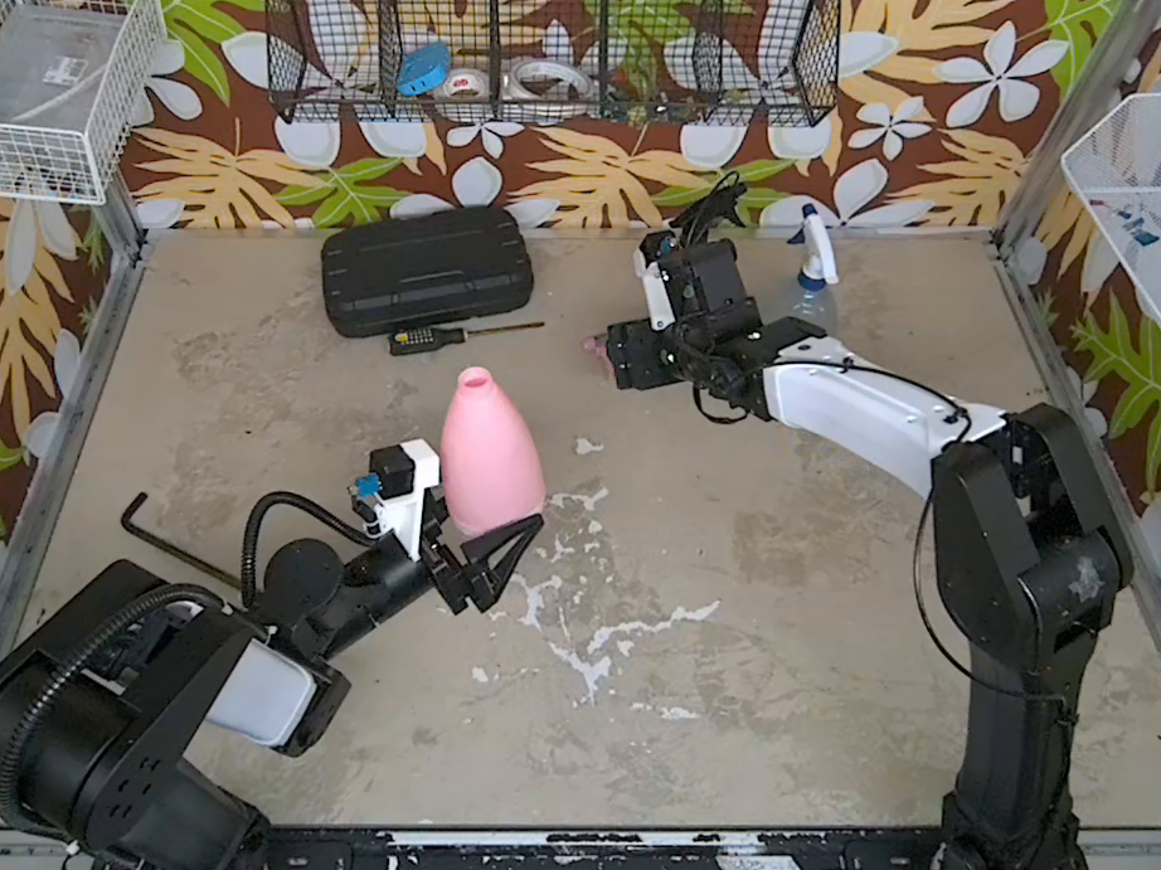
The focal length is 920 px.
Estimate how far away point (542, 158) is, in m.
1.18
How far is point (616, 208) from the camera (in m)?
1.25
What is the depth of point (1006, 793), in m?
0.62
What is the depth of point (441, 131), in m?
1.15
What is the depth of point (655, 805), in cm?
80.2
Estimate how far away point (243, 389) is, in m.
1.08
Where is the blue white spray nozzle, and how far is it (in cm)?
(816, 239), 98.2 cm
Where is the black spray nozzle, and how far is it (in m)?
(691, 224), 1.049 m
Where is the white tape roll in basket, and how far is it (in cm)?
(542, 77), 100.1 cm
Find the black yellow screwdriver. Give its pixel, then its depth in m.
(402, 340), 1.092 m
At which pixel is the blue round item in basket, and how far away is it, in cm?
(422, 72), 96.1 cm
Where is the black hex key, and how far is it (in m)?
(141, 533), 0.958 m
